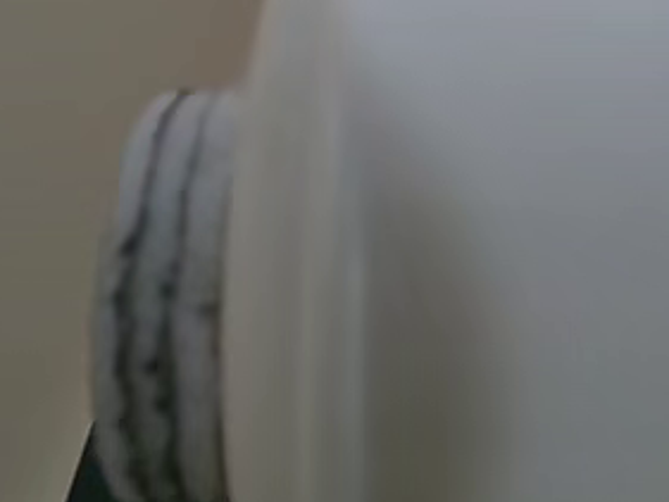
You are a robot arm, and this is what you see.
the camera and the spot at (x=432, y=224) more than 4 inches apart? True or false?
False

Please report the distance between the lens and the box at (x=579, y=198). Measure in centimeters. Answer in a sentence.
The box at (x=579, y=198) appears at a camera distance of 6.1 centimeters.

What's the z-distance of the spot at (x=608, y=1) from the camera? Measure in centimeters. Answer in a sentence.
The spot at (x=608, y=1) lies at roughly 6.5 centimeters from the camera.

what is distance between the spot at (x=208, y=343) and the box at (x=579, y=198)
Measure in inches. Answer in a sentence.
The vector from the spot at (x=208, y=343) to the box at (x=579, y=198) has a length of 1.1 inches.

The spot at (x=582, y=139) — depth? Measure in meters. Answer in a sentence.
The camera is separated from the spot at (x=582, y=139) by 0.062 meters.

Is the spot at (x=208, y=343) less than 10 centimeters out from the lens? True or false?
True

